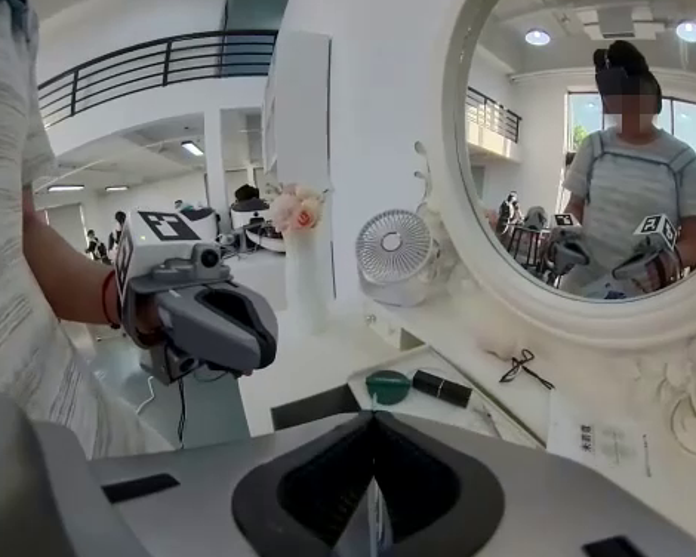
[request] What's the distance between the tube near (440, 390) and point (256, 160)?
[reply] 423.7 cm
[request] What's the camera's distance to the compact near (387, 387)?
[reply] Maybe 24.8 cm.
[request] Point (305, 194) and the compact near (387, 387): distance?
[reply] Roughly 36.6 cm.
